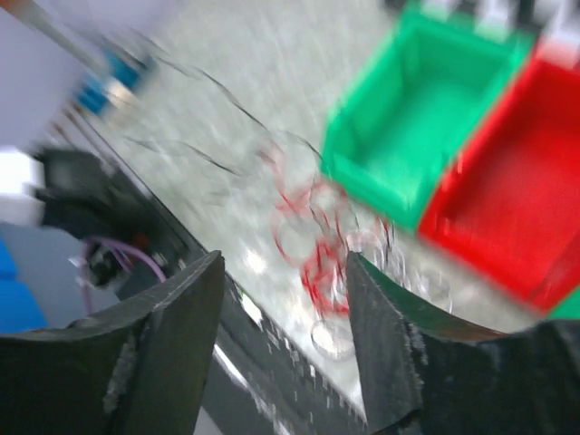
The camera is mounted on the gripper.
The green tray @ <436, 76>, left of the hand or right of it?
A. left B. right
B

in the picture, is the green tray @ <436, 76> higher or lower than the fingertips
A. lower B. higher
B

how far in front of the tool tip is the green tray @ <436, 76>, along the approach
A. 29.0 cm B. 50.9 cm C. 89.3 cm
A

